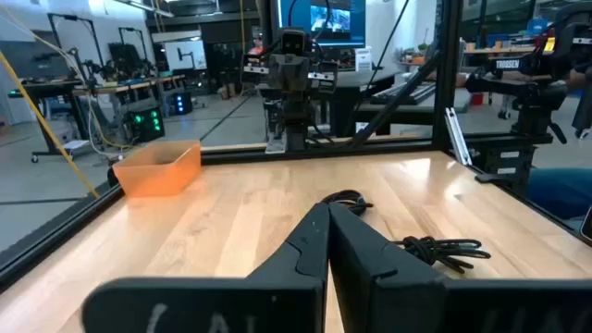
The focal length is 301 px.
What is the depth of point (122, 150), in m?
4.10
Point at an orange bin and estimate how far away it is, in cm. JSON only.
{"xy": [159, 168], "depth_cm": 56.9}
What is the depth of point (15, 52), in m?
3.42
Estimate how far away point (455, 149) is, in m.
0.68
